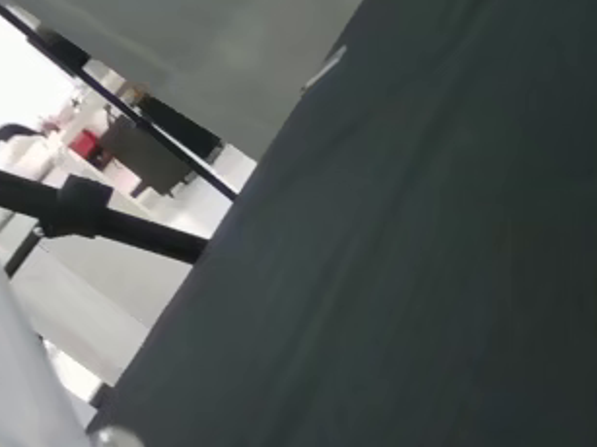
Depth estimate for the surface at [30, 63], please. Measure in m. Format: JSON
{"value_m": 5.369}
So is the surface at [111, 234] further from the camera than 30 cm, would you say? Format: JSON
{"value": true}
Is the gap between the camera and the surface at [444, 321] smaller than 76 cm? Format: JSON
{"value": true}
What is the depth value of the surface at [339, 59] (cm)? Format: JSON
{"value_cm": 78.8}
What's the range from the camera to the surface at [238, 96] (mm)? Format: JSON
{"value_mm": 2281}
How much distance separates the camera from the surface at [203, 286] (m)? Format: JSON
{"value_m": 0.645}
